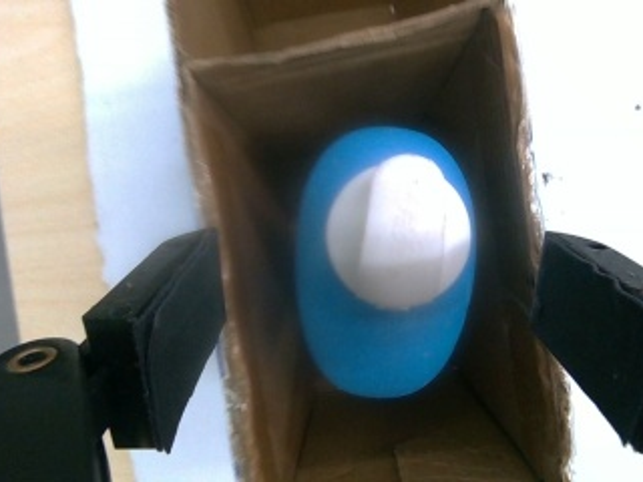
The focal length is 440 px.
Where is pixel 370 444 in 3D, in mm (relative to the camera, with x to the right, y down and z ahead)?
(21, 88, 186)

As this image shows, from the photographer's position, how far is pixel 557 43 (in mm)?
283

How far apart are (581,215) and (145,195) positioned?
29.6cm

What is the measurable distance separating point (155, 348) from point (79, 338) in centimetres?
29.9

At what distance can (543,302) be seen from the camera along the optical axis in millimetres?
92

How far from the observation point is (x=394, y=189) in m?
0.090

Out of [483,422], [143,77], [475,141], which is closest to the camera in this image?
[475,141]

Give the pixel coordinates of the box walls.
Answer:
(246,302)

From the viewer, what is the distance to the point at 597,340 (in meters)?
0.076

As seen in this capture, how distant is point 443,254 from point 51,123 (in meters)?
0.335

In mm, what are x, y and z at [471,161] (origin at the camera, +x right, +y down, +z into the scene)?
(56, -29, 160)

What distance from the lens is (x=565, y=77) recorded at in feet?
0.925

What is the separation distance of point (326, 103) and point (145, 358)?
12.9cm

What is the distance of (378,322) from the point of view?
113 mm

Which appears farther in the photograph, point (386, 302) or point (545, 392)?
point (545, 392)

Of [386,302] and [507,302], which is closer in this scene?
[386,302]

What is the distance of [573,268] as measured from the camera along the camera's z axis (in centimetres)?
8.1

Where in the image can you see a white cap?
(384, 262)

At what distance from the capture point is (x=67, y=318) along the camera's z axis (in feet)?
1.064
